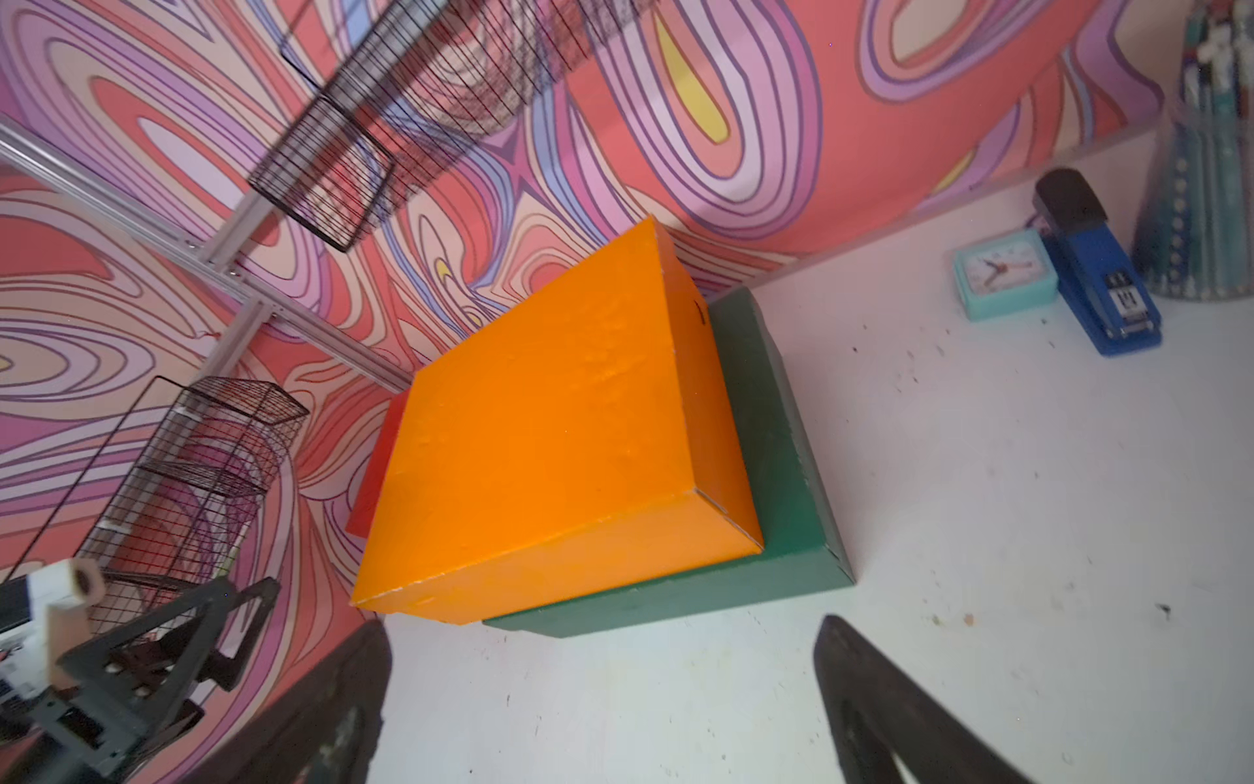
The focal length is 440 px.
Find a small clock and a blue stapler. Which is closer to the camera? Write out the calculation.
Small clock: at (1004, 272), depth ≈ 39.0 cm
Blue stapler: at (1093, 265), depth ≈ 34.5 cm
Compare the depths: 34.5 < 39.0
Answer: blue stapler
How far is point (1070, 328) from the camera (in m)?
0.369
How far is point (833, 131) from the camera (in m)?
0.469
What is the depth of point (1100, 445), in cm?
32.5
